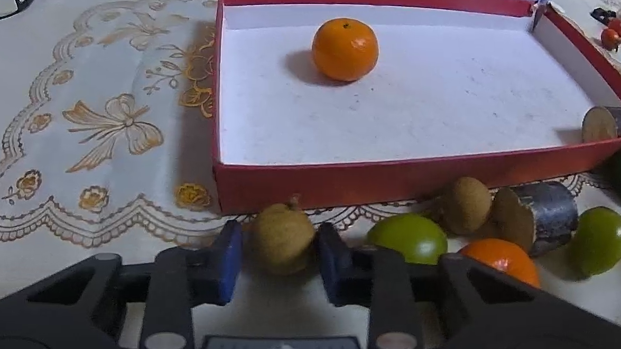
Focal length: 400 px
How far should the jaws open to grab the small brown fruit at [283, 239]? The small brown fruit at [283, 239]: about 0.9 in.
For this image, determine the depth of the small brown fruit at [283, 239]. It's roughly 5.4 in from the lens.
